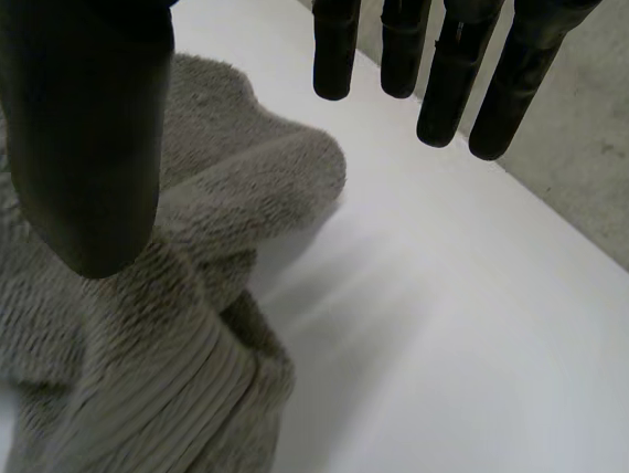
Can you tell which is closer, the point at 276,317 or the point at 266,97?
the point at 276,317

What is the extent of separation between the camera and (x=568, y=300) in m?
0.43

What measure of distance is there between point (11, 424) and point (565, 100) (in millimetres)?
652

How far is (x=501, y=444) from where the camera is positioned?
26.3 centimetres

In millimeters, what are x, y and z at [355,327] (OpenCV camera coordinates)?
(26, 57, 273)

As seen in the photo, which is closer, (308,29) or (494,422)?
(494,422)

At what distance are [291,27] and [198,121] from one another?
0.42m

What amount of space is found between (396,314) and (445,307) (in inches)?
2.04

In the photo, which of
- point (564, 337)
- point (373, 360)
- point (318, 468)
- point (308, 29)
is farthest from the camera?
point (308, 29)

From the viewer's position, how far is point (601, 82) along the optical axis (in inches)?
21.06

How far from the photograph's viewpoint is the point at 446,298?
0.34 m

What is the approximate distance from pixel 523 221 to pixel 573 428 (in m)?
0.28

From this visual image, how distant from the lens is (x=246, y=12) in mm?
608

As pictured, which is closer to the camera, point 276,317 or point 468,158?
point 276,317

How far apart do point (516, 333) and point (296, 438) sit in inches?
8.73

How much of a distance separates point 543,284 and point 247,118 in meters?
0.33

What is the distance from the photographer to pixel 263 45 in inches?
21.89

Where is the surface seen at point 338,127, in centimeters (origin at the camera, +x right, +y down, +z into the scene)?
(2.7, -12.1, 48.2)

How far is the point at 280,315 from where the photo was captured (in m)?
0.25

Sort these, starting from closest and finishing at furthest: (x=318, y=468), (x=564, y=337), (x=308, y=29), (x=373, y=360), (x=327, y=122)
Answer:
(x=318, y=468)
(x=373, y=360)
(x=564, y=337)
(x=327, y=122)
(x=308, y=29)

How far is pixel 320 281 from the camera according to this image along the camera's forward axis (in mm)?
287

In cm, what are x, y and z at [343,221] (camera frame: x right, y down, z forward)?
(2.4, -1.2, 34.9)

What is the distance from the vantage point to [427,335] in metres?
0.30
